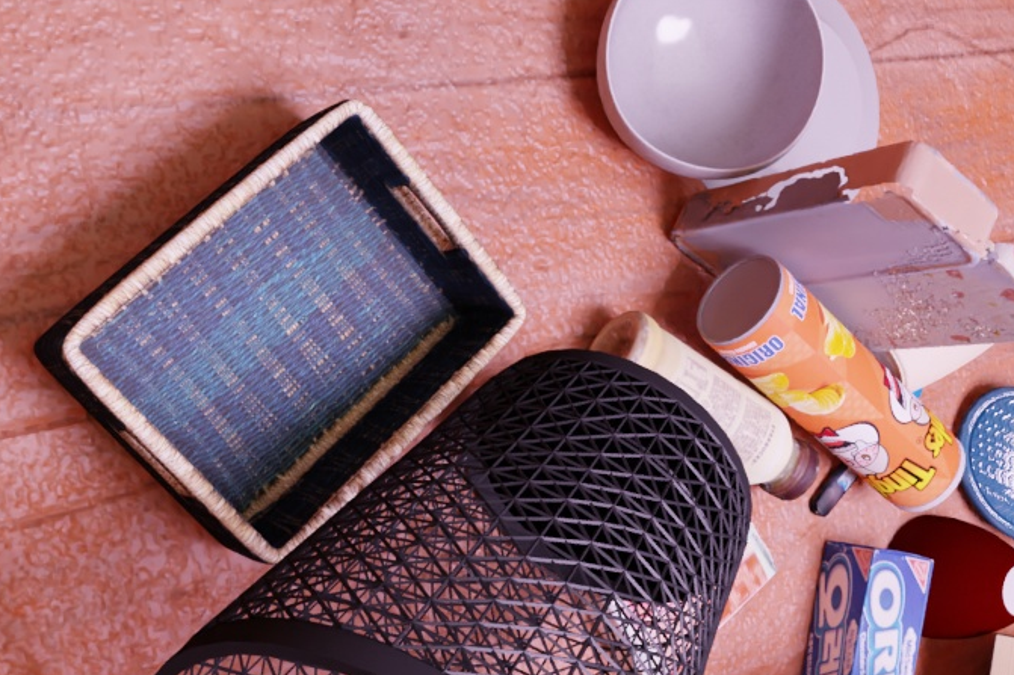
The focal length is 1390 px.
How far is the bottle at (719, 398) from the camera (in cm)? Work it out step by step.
Opposite edges: (612, 318), (812, 486)
True span across the line of sight ≈ 15.8 cm
Apparent span = √((812 - 612)² + (486 - 318)²) = 261 px
Distance = focal length × true span / apparent span = 1390 × 15.8 / 261 = 84.1 cm
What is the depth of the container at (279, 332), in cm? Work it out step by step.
Opposite edges: (140, 461), (449, 205)
True span across the line of sight ≈ 19.7 cm
Apparent span = √((449 - 140)² + (461 - 205)²) = 401 px
Distance = focal length × true span / apparent span = 1390 × 19.7 / 401 = 68.3 cm
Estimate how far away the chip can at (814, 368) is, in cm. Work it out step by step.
Opposite edges: (716, 278), (948, 496)
True span across the line of sight ≈ 19.8 cm
Apparent span = √((948 - 716)² + (496 - 278)²) = 318 px
Distance = focal length × true span / apparent span = 1390 × 19.8 / 318 = 86.5 cm
